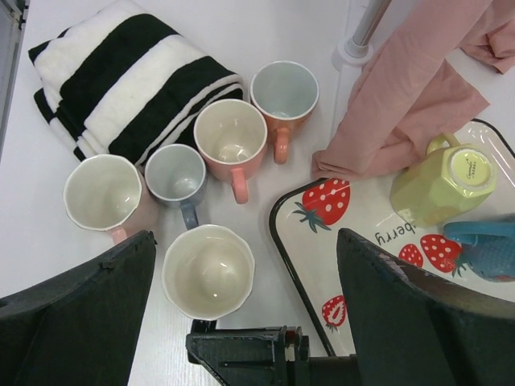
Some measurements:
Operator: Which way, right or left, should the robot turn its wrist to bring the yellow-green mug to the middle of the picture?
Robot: right
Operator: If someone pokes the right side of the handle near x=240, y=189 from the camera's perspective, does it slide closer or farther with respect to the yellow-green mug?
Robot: farther
